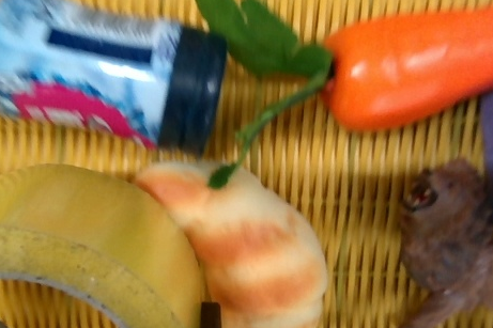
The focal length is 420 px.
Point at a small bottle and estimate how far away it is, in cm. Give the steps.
Location: (66, 63)
Edge pixels: (87, 127), (112, 14)
Size in the image = √((112 − 87)² + (127 − 14)²) = 116 px
Actual size ≈ 4.0 cm
Distance = focal length × actual size ÷ size in the image = 420 × 4.0 ÷ 116 = 14.5 cm
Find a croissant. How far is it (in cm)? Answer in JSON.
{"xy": [259, 251], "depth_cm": 15.6}
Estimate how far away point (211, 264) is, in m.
0.159
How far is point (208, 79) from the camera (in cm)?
14.1
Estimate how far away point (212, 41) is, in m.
0.146
